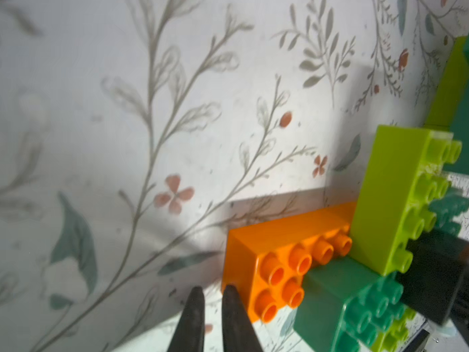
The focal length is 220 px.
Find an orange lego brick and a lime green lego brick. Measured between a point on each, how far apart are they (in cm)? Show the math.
Orange lego brick: at (274, 250), depth ≈ 8.2 cm
Lime green lego brick: at (403, 182), depth ≈ 9.1 cm
Gap in the image plane ≈ 5.9 cm
Depth gap = 9.1 − 8.2 = 0.9 cm
Straight-line distance = √(gap in the image plane² + depth gap²) = √(5.9² + 0.9²) = 6.0 cm
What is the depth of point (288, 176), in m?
0.100
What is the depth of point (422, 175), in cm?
9.2
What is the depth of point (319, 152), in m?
0.108
